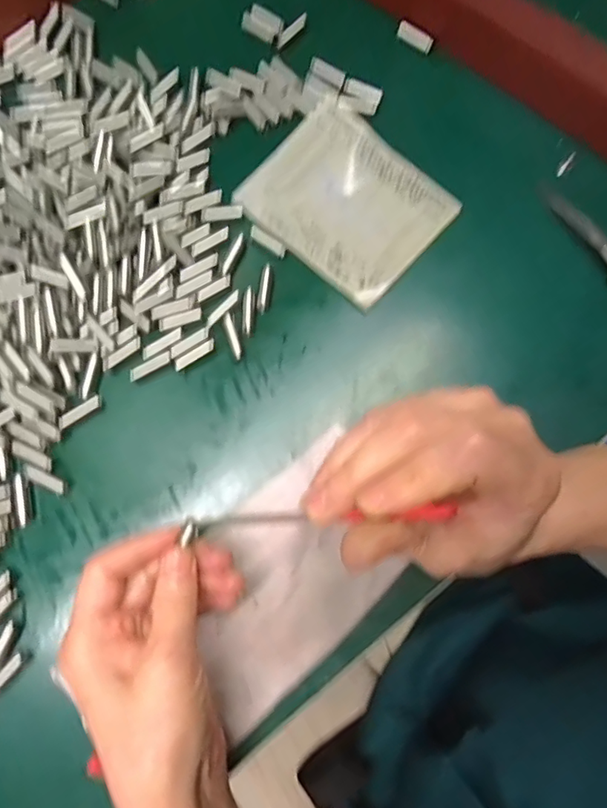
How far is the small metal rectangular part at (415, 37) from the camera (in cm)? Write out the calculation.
Opposite edges: (397, 27), (432, 48)
Real size ≈ 2.5 cm
Apparent size = √((432 − 397)² + (48 − 27)²) = 41 px
Focal length ≈ 530 px
Distance from the camera = focal length × real size ÷ apparent size = 530 × 2.5 ÷ 41 = 32.3 cm
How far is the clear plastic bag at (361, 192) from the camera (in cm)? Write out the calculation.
Opposite edges: (278, 146), (414, 262)
Real size ≈ 10.8 cm
Apparent size = √((414 − 278)² + (262 − 146)²) = 179 px
Distance from the camera = focal length × real size ÷ apparent size = 530 × 10.8 ÷ 179 = 32.0 cm
